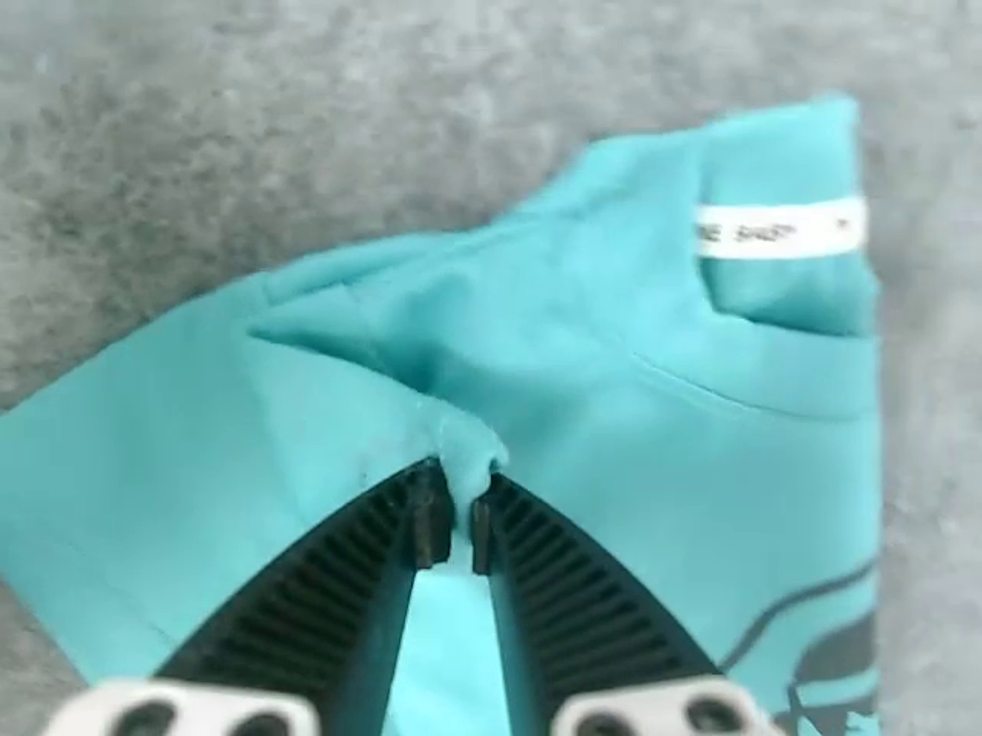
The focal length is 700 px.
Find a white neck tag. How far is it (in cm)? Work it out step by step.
Pixel: (775, 232)
Edges: (699, 235), (866, 226)
Span in the image = sqrt((866 - 699)**2 + (235 - 226)**2) = 167 px
Actual span ~ 3.4 cm
Depth = focal length * actual span / span in the image = 700 * 3.4 / 167 = 14.3 cm
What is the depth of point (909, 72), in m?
0.161
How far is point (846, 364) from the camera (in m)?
0.150
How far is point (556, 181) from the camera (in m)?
0.162
